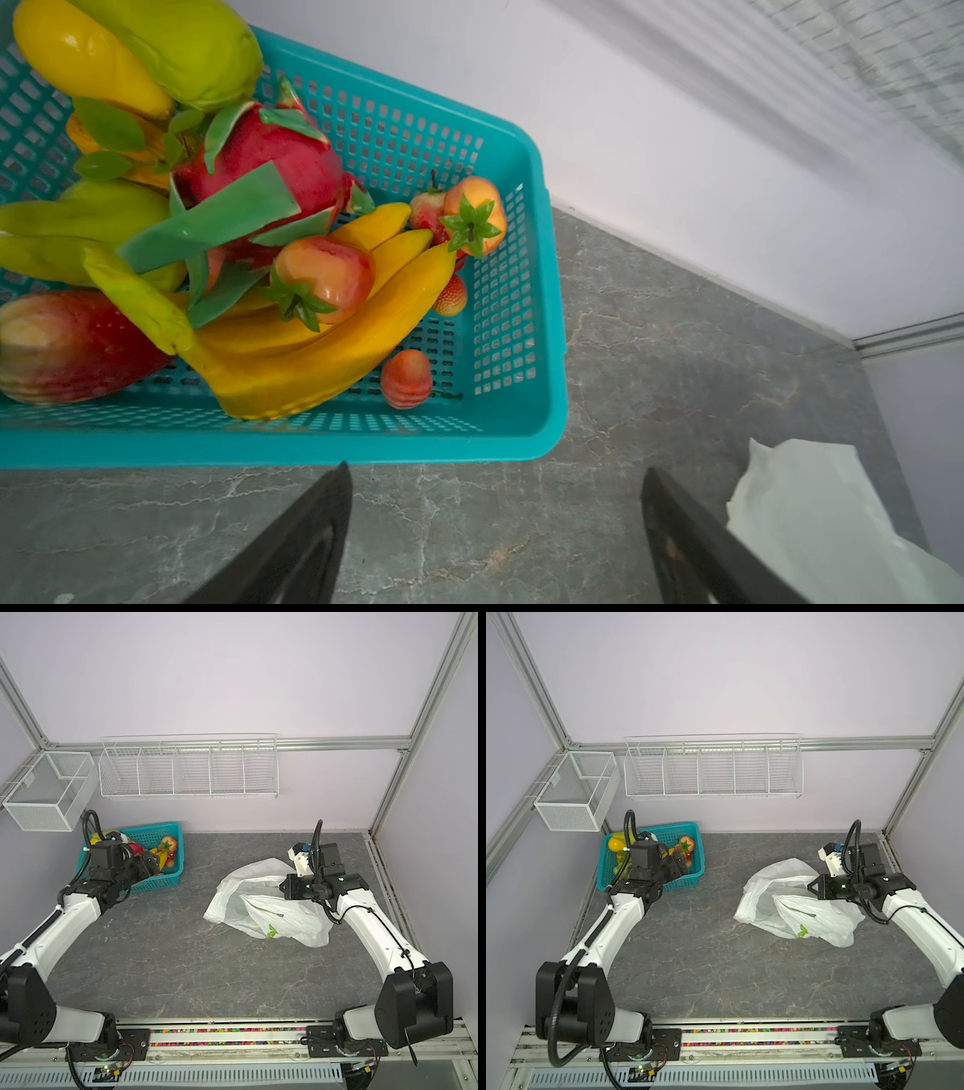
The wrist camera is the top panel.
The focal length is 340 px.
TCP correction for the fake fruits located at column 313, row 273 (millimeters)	left 103; up 8
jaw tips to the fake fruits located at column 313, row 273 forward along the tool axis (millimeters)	130
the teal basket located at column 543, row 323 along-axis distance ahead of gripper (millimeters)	147
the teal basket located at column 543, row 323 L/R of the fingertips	right
